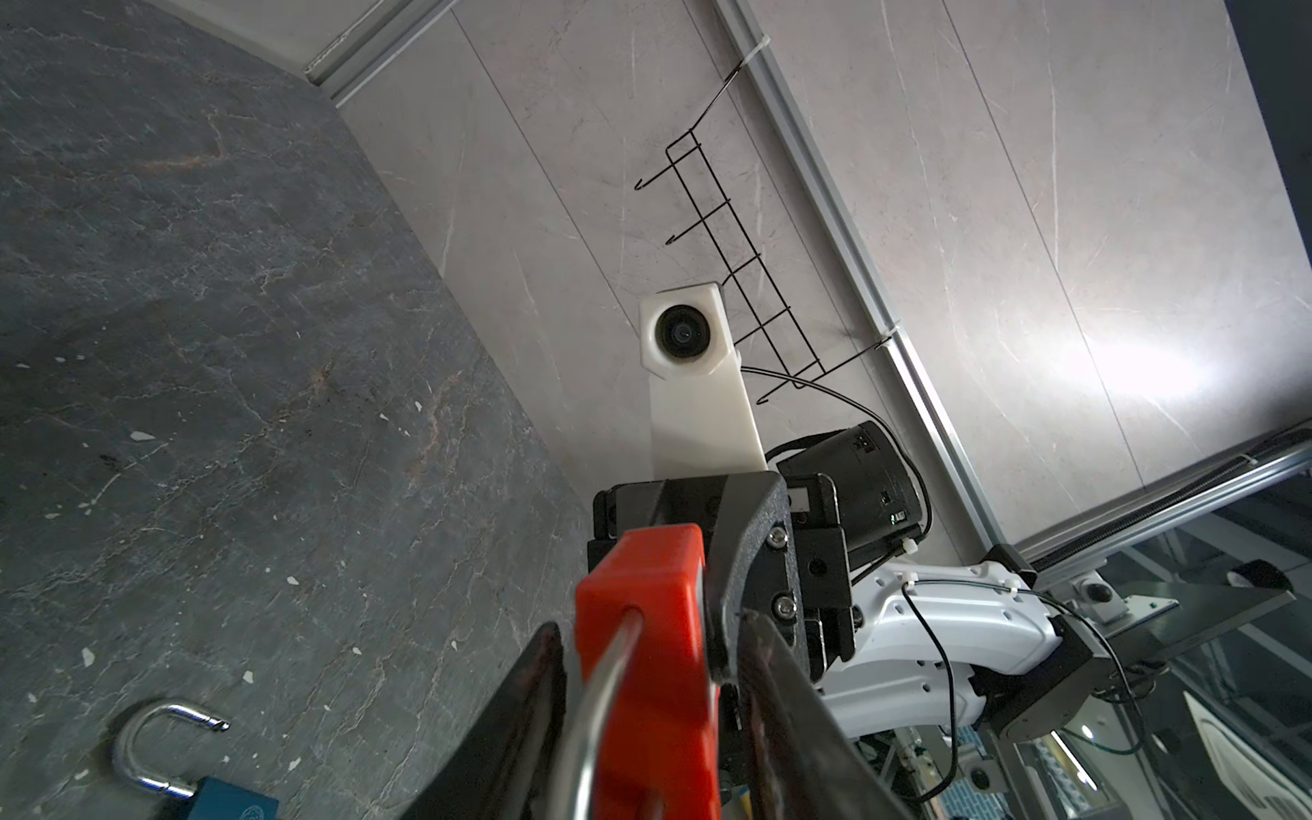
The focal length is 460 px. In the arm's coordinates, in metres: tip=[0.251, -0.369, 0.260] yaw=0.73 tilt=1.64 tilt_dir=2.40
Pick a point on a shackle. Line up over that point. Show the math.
Shackle: at (609, 663)
Spot straight below the gripper: below the image
Gap right in the image ≈ -0.019 m
Gap up in the image ≈ -0.018 m, ignoring height (the point only appears above the landing spot because of the viewpoint)
Image right, in the arm's axes = (cos(yaw), sin(yaw)) = (cos(0.73), sin(0.73)) = (0.745, 0.667)
Image up, in the arm's axes = (-sin(yaw), cos(yaw)) = (-0.667, 0.745)
Move = gap right * image right + gap up * image up = -0.019 * (0.745, 0.667) + (-0.018) * (-0.667, 0.745) = (-0.002, -0.026) m
Target = tip + move = (0.251, -0.369) + (-0.002, -0.026) = (0.249, -0.395) m
Distance to move = sqrt((-0.002)^2 + (-0.026)^2) = 0.026 m
Lined up before moving (within 0.02 m)? 0.026 >= 0.02, so no
